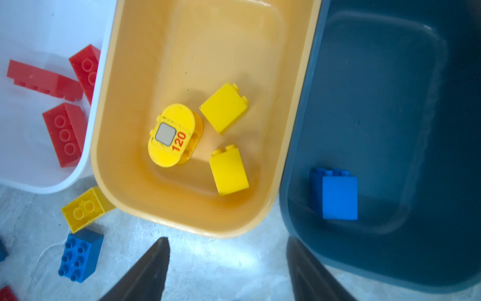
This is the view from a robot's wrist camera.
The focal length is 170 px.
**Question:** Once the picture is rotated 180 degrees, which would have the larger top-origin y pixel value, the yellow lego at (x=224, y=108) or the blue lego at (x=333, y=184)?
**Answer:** the yellow lego

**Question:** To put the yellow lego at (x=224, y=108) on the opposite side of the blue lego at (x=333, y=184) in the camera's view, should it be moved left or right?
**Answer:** right

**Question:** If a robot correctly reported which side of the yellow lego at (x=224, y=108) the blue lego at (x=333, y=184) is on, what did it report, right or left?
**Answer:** right

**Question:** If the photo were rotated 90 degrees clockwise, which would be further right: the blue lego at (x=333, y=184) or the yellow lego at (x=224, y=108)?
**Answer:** the yellow lego

